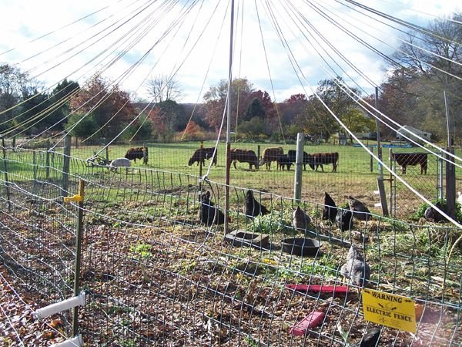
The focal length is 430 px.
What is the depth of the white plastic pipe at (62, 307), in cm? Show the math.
Edges: (35, 317), (86, 297)
True size ≈ 35.6 cm
Size in the image = √((86 - 35)² + (317 - 297)²) = 55 px
Distance from the camera = focal length × true size / size in the image = 430 × 35.6 / 55 = 278.3 cm
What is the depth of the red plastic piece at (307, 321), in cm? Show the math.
Edges: (293, 335), (323, 312)
True size ≈ 29.9 cm
Size in the image = √((323 - 293)² + (335 - 312)²) = 38 px
Distance from the camera = focal length × true size / size in the image = 430 × 29.9 / 38 = 338.3 cm
